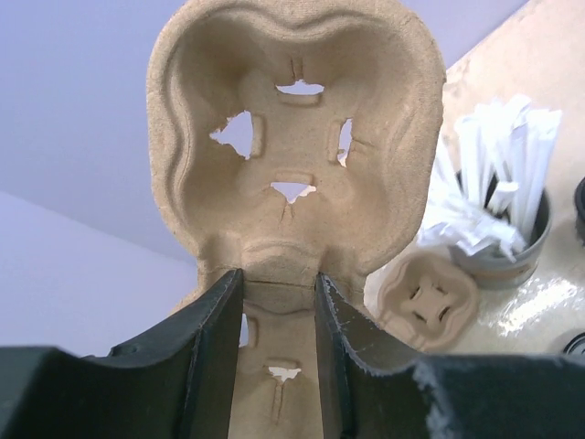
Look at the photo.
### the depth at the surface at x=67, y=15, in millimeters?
I'd say 332 mm.

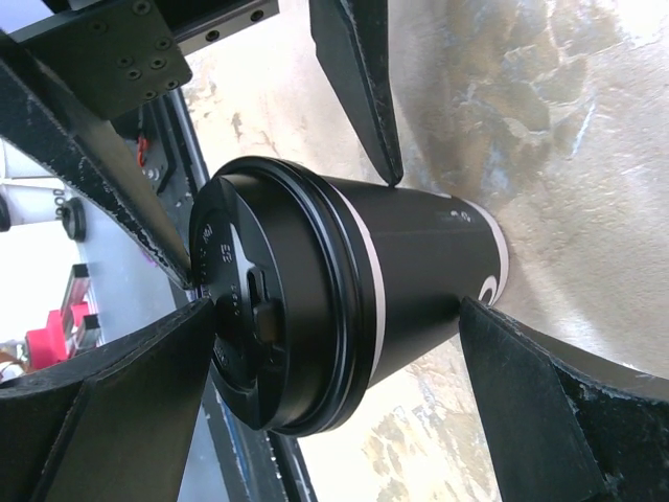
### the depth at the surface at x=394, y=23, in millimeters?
I'd say 216 mm.

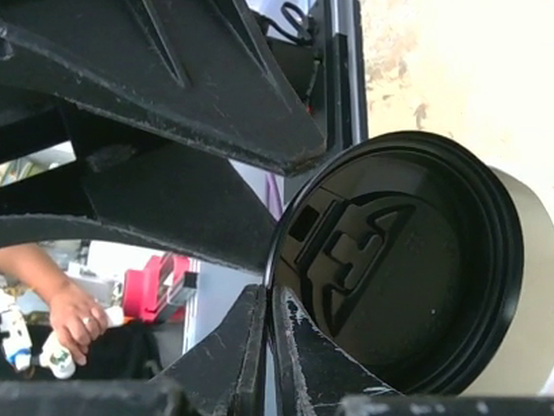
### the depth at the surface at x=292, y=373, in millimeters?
I'd say 83 mm.

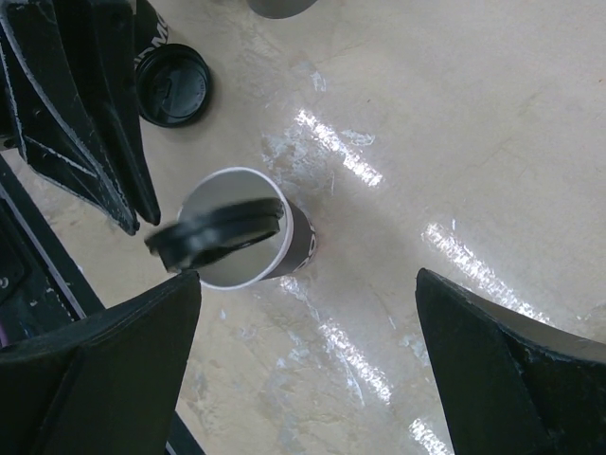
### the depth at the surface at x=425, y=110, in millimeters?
I'd say 336 mm.

